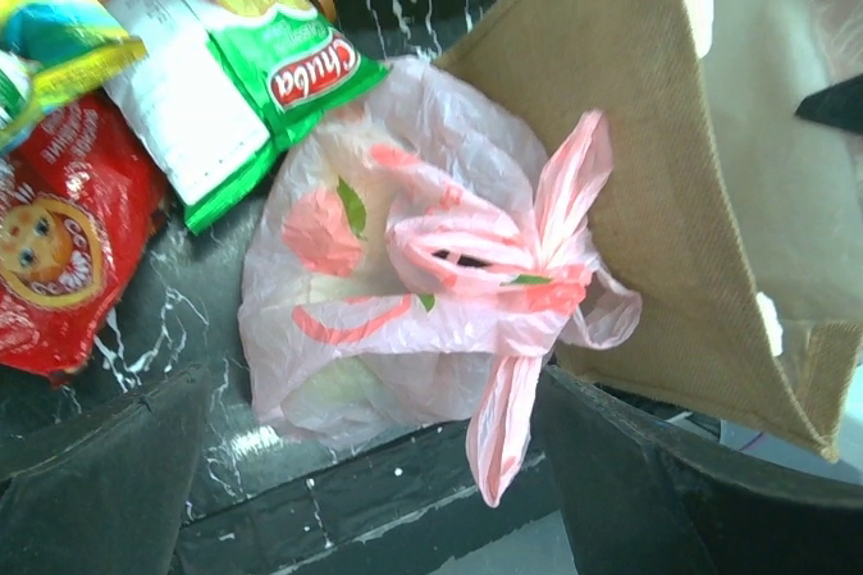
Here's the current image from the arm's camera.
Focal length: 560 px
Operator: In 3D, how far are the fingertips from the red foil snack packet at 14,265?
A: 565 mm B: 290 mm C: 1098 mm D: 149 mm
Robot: B
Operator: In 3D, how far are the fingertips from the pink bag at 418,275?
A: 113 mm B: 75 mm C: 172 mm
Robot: C
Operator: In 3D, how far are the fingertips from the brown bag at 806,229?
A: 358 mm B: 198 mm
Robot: A
